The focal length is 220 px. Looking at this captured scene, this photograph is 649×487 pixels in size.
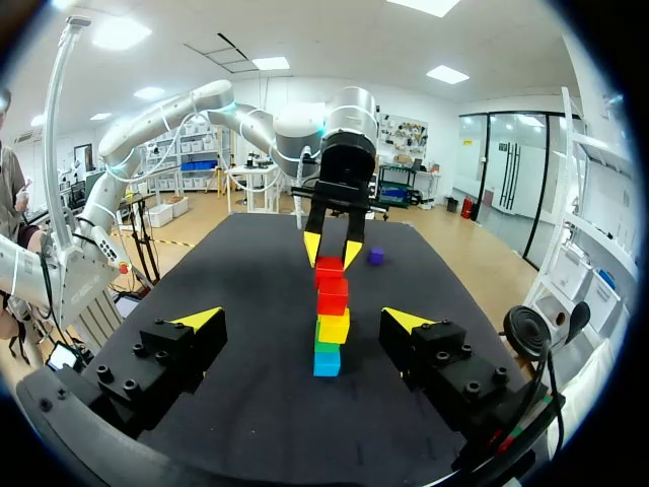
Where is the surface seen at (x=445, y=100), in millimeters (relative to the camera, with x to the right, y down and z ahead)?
(3143, -3155, 3499)

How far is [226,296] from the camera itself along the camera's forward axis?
35.8 centimetres

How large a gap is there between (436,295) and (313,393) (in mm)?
317

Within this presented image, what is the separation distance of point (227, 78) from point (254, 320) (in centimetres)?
495.7

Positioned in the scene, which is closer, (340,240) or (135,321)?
(135,321)

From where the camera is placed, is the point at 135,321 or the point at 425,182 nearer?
the point at 135,321

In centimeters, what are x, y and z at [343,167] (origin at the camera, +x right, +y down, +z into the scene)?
(4.1, -8.7, 26.1)

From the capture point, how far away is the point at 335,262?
25.1 cm

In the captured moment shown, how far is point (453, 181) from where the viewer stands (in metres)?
4.23

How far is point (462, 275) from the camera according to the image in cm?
175.5

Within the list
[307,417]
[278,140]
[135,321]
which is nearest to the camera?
[307,417]

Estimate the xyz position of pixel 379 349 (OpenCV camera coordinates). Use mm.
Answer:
(100, 163, 268)

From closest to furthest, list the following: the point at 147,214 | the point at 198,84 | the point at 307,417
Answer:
the point at 307,417, the point at 147,214, the point at 198,84

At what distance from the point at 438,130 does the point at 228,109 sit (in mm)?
4956

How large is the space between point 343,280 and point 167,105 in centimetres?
71.2

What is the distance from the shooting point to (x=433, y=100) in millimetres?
3551

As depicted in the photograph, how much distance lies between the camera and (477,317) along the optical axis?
305 millimetres

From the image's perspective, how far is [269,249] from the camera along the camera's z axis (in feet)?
1.75

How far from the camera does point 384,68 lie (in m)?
2.80

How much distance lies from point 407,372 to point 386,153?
15.725 feet

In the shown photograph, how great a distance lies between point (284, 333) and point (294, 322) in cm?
2.8

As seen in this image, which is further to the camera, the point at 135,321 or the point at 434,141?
the point at 434,141

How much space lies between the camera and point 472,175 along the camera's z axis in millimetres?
3535
